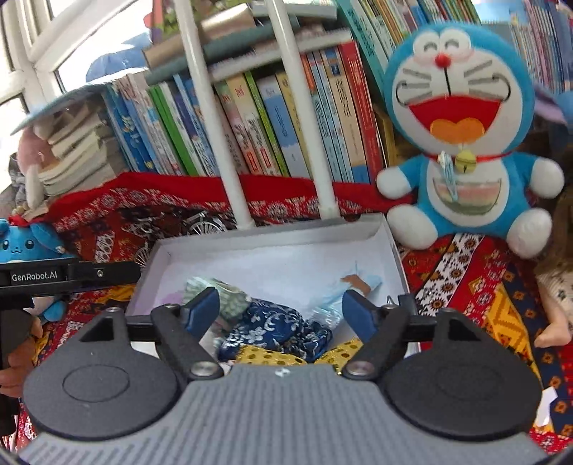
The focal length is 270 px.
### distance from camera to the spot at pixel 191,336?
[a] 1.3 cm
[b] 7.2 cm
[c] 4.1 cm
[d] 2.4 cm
[b]

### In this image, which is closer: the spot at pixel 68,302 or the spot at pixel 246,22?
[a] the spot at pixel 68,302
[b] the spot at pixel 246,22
[b]

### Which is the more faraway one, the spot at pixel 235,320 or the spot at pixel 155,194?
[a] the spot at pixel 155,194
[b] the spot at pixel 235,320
[a]

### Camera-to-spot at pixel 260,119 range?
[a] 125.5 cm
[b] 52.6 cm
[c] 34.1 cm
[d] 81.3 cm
[c]

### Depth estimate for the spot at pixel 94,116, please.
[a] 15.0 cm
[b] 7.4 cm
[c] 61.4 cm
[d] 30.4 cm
[d]

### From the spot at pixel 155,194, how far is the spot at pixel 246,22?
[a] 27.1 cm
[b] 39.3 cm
[a]

